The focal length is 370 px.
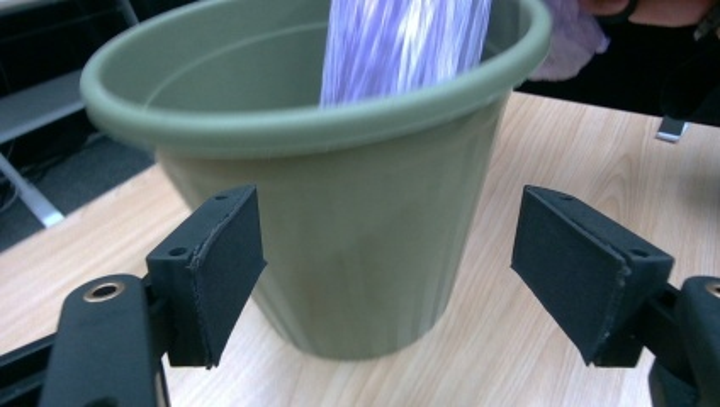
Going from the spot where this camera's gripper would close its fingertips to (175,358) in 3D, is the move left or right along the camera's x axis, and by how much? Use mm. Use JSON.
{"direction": "left", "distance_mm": 47}

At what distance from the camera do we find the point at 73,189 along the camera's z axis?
1.580 m

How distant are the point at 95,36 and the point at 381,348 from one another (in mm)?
2136

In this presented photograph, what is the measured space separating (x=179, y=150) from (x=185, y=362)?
0.067m

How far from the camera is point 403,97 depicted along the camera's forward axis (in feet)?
0.362

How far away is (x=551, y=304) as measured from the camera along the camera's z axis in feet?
0.295

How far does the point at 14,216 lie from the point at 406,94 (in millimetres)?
1943

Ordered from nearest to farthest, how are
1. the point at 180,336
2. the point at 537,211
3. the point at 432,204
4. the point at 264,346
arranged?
the point at 180,336
the point at 537,211
the point at 432,204
the point at 264,346

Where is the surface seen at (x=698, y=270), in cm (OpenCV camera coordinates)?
(26.0, 5.1, 28.1)

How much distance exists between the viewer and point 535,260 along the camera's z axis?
0.095 m

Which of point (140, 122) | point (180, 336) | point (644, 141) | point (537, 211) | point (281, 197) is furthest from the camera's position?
point (644, 141)

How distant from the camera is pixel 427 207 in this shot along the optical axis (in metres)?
0.160

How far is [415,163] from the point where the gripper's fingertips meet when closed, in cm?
3.4

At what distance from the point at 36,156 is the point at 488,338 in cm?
215.7

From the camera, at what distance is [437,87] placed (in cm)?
11.3

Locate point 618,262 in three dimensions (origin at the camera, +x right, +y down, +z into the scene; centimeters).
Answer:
(4.9, 1.1, 6.9)

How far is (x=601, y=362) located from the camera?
0.076 metres

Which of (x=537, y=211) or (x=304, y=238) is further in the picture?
(x=304, y=238)

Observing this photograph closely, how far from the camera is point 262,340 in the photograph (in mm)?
272

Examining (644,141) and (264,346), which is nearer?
(264,346)

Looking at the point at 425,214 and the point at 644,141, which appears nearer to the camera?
the point at 425,214

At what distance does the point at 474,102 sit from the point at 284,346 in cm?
22.2

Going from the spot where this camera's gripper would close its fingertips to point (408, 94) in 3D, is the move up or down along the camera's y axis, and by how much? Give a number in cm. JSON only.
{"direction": "up", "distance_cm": 4.1}

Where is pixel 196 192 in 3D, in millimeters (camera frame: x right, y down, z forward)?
(-67, -5, 151)

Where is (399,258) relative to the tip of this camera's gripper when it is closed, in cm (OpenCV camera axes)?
(1.0, 1.9, 6.5)

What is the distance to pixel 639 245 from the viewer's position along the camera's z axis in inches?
2.80

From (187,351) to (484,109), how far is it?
0.407 ft
